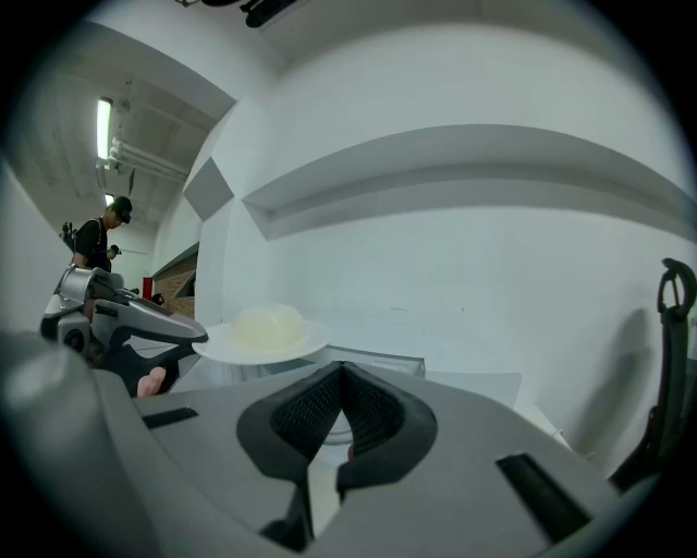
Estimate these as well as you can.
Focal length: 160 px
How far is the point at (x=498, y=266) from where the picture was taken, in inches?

Somewhere near 13.6 in.

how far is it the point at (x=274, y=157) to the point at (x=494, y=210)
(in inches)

Roughly 29.7 in in a straight line.

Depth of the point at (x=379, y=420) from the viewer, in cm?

Approximately 6.7 cm.

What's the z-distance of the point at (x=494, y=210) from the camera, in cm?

Roughly 35.1 cm.

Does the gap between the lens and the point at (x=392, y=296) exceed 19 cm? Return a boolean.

true

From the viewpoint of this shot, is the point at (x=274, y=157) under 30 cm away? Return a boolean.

false

